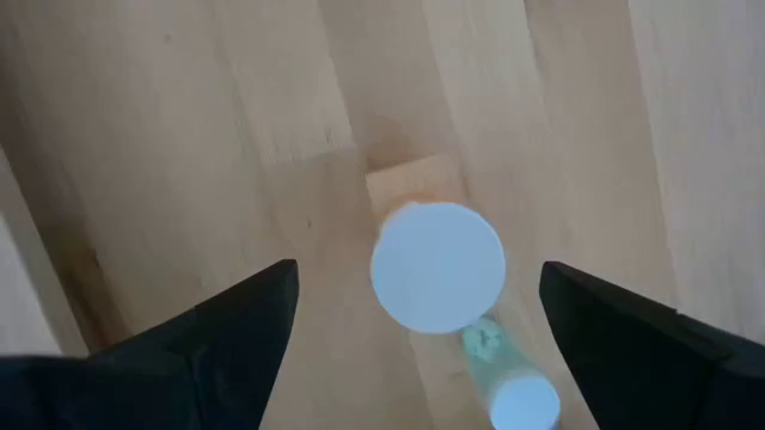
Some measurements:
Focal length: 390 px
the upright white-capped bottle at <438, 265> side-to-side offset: 7 millimeters to the right
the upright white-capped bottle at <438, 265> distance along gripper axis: 19 millimeters
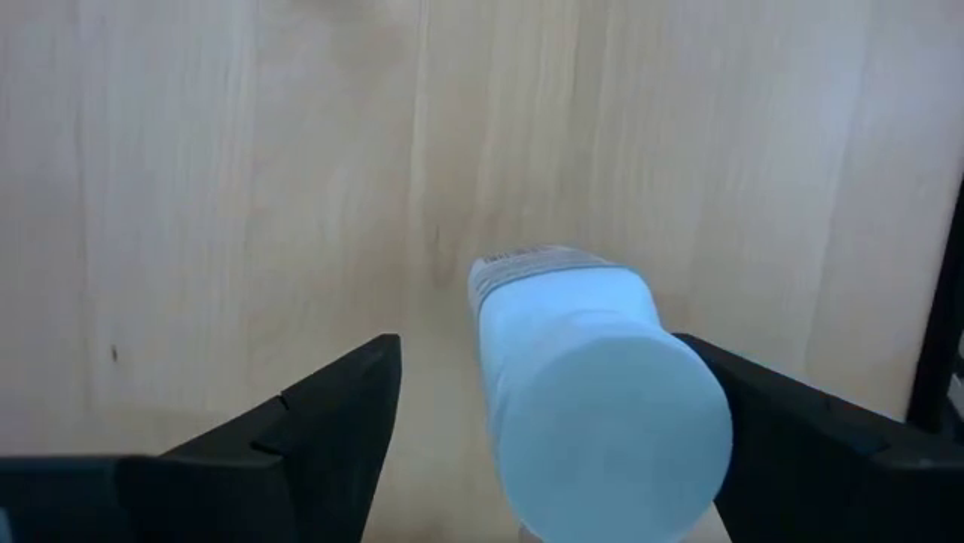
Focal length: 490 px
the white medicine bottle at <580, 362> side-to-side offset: 3 millimeters to the right
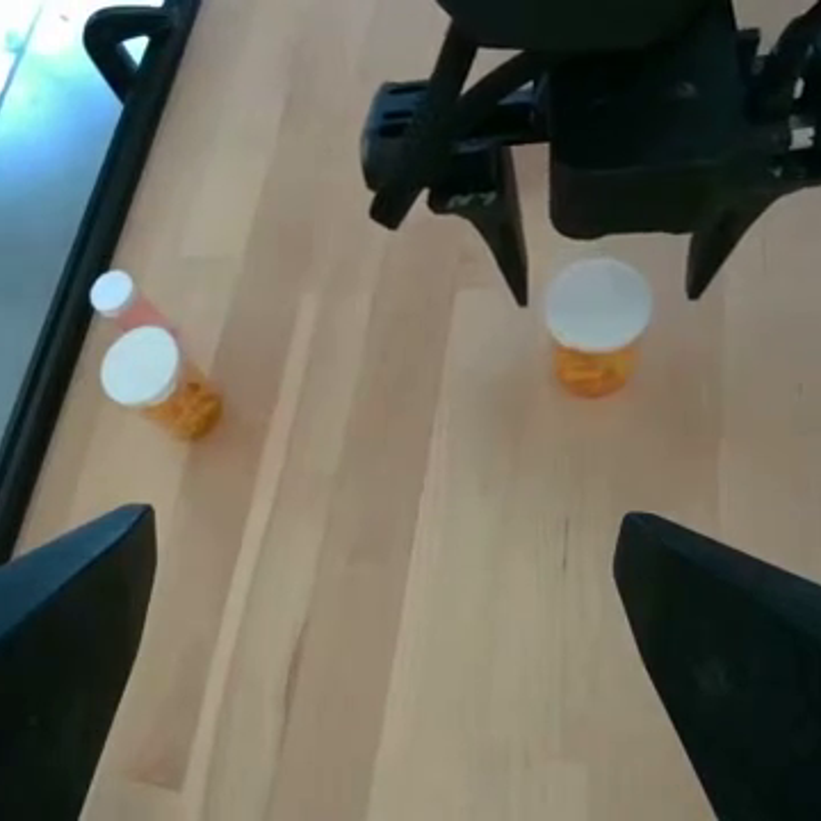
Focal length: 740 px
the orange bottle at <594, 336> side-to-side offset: 110 millimeters to the right
